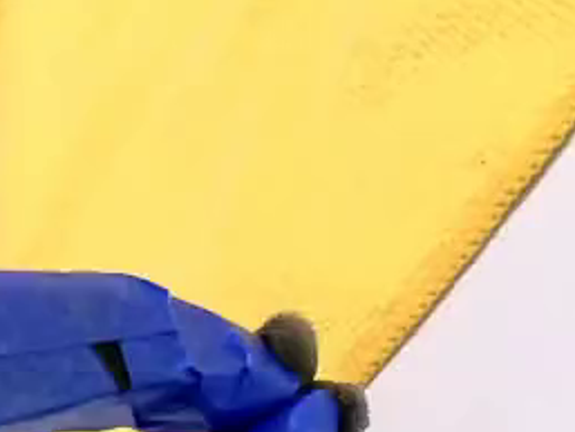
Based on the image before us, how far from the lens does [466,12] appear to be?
0.194 m

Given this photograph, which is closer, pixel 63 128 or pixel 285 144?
pixel 285 144

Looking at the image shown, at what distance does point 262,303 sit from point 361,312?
32 millimetres

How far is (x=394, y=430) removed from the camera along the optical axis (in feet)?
0.566

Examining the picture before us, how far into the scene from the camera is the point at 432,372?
171 millimetres

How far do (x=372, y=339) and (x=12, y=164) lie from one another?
7.98 inches

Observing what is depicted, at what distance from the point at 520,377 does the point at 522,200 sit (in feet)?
0.103

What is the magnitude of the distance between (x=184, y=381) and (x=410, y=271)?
0.083 m

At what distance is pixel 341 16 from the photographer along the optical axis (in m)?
0.226

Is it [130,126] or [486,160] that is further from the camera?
[130,126]

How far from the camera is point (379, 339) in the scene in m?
0.182

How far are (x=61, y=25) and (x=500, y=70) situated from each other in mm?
208

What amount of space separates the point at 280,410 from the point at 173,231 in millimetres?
137

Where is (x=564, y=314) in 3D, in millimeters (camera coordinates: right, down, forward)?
(43, 15, 153)

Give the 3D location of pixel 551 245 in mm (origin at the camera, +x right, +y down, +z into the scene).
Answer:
(43, 5, 160)

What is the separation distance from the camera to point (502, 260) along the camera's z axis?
167 mm

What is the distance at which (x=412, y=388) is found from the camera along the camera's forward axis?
17.3 cm

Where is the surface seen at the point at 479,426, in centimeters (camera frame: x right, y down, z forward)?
(3.1, 3.4, 15.8)

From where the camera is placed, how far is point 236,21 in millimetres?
265

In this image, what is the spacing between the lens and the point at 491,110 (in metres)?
0.180
